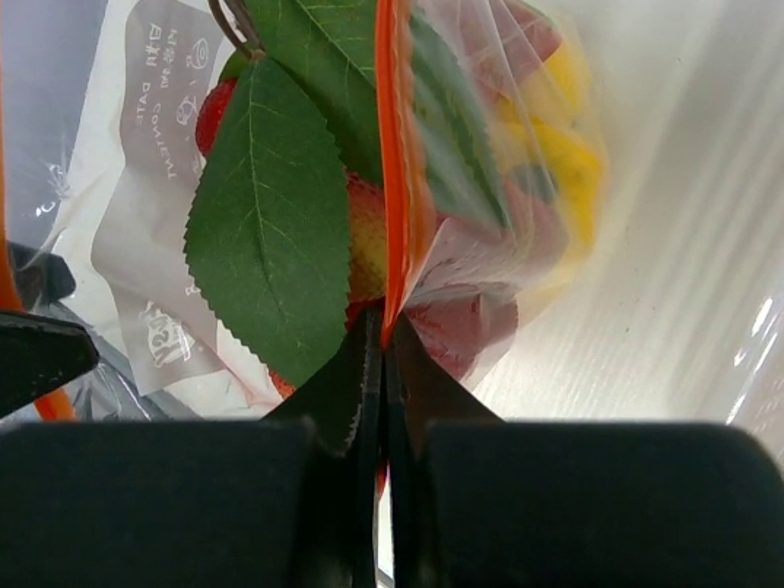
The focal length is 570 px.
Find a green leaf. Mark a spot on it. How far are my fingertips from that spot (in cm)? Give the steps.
Where the fingertips would meet: pixel (383, 323), depth ≈ 14.9 cm
Green leaf: pixel (269, 216), depth ≈ 13.2 cm
Ahead = object depth - fingertip depth = 13.2 - 14.9 = -1.7 cm
Right of the fingertips ≈ -2.6 cm
Down from the fingertips ≈ -2.7 cm
Distance = sqrt(ahead^2 + right^2 + down^2) = sqrt((-1.7)^2 + (-2.6)^2 + (-2.7)^2) = 4.1 cm
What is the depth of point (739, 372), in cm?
27.2
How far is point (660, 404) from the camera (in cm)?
29.0
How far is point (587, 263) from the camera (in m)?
0.309
